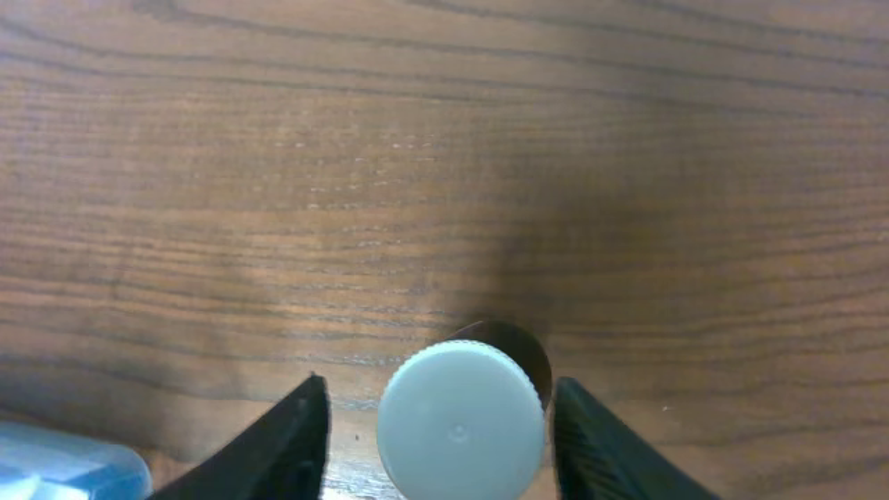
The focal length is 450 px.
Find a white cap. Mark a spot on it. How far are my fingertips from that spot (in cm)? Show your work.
Where the fingertips would meet: pixel (439, 413), depth ≈ 9.5 cm
White cap: pixel (461, 429), depth ≈ 7.5 cm
Forward = object depth − fingertip depth = 7.5 − 9.5 = -2.0 cm
Right of the fingertips ≈ 0.4 cm
Down from the fingertips ≈ -0.5 cm
Straight-line distance = √(forward² + right² + down²) = √((-2.0)² + 0.4² + (-0.5)²) = 2.1 cm
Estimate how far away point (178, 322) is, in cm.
20.1
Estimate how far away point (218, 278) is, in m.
0.204
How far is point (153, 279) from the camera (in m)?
0.207
